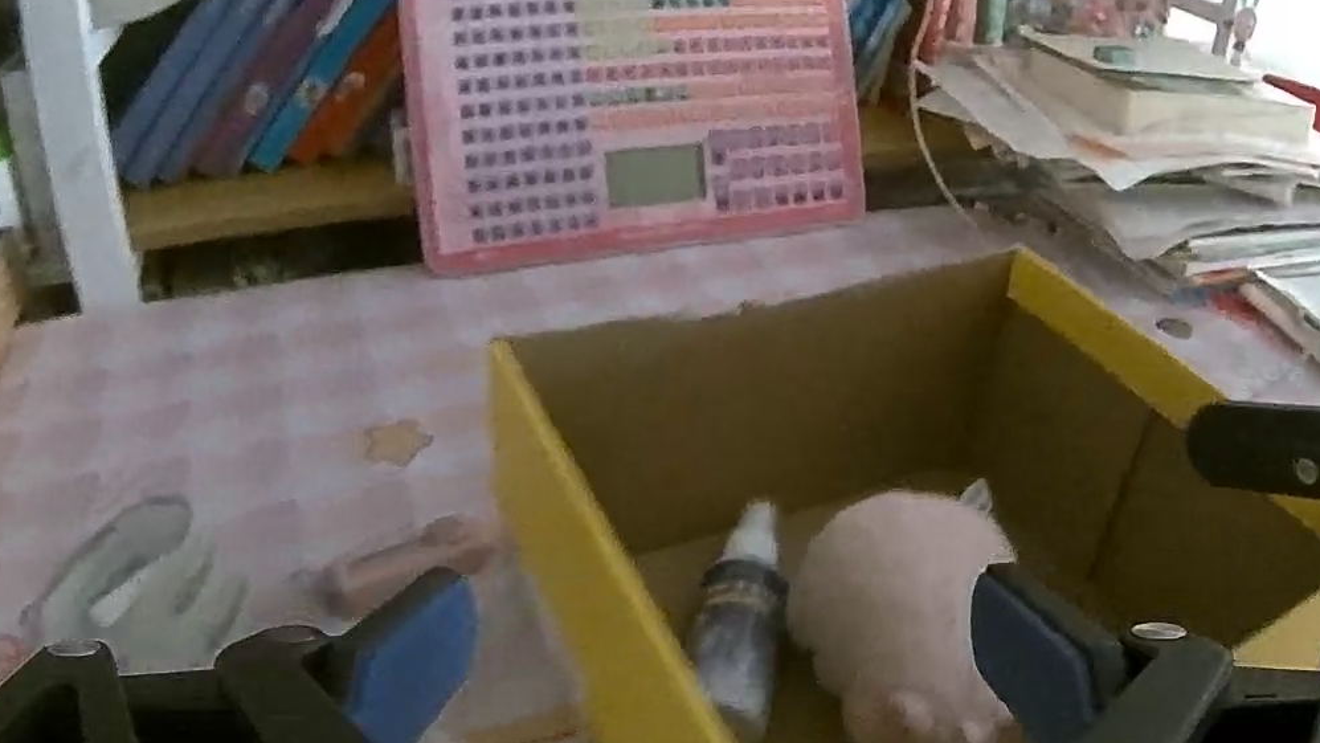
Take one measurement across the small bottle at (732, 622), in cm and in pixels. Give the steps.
Real size ~ 3.2 cm
Edge pixels: (695, 617), (783, 629)
Size in pixels = sqrt((783 - 695)**2 + (629 - 617)**2) = 89 px
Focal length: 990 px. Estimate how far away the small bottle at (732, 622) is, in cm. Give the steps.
Depth = focal length * real size / size in pixels = 990 * 3.2 / 89 = 35.6 cm
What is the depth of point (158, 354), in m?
0.52
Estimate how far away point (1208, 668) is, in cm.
8.6
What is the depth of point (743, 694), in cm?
32.0
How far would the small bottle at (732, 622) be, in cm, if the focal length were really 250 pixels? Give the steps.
Depth = focal length * real size / size in pixels = 250 * 3.2 / 89 = 9.0 cm
